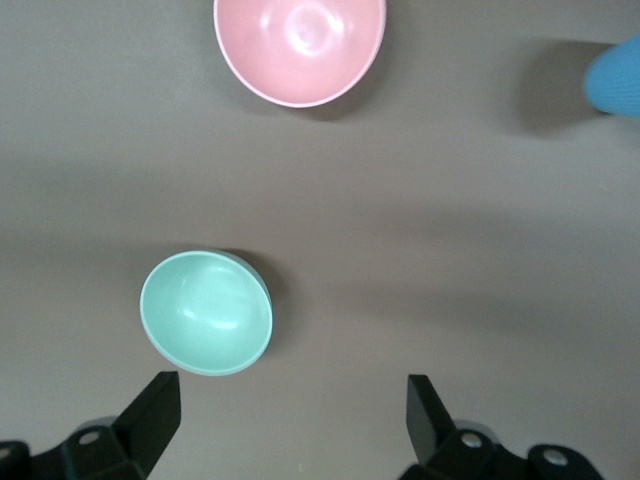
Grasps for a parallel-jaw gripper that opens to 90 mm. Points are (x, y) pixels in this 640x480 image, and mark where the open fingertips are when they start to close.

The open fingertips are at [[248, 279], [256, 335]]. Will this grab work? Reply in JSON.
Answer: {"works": false, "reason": "too_narrow"}

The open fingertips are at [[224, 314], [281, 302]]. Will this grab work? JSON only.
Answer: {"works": true}

